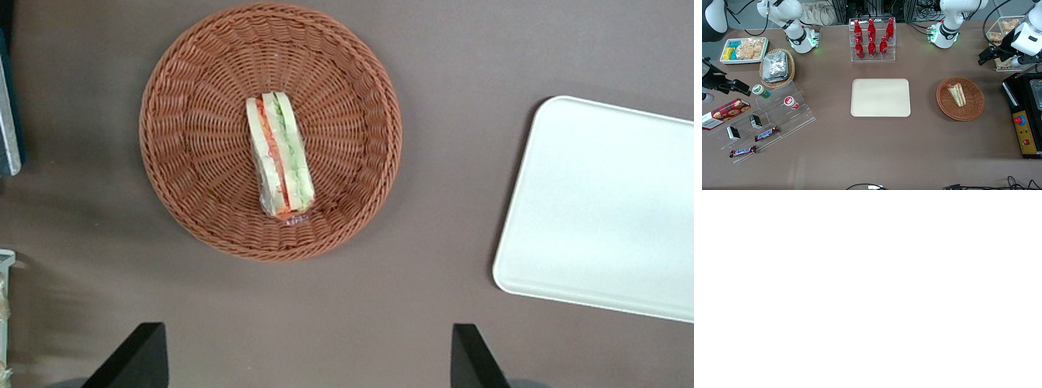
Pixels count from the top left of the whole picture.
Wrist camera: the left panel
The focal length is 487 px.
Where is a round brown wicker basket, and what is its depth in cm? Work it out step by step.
Position in the image: (195, 120)
Edge pixels: (139, 132), (401, 132)
Span in pixels = 401 - 139 = 262 px
True span ≈ 29.1 cm
Depth = focal length · true span / span in pixels = 487 · 29.1 / 262 = 54.1 cm
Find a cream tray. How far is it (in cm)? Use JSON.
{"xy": [627, 214], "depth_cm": 63.0}
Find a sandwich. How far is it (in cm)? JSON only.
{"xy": [280, 155], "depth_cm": 51.3}
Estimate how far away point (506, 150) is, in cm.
60.9
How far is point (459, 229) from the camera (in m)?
0.630
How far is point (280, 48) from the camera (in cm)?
56.1
